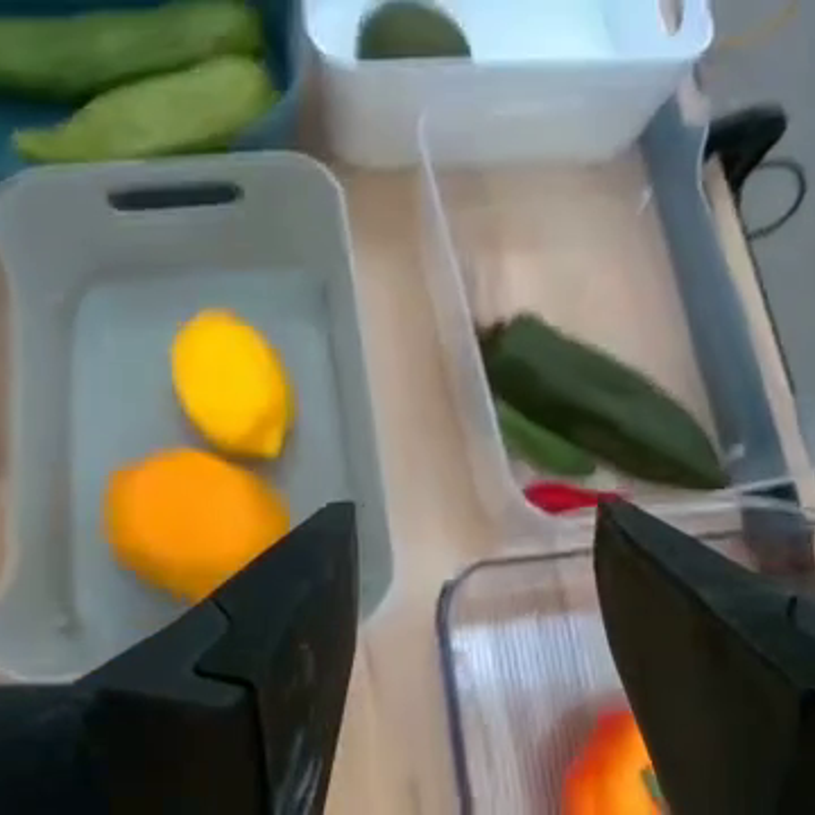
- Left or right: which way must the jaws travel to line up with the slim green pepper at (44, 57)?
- left
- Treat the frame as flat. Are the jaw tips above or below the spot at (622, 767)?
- above
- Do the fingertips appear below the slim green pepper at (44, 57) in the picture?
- yes
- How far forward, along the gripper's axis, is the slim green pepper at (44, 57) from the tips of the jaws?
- ~305 mm
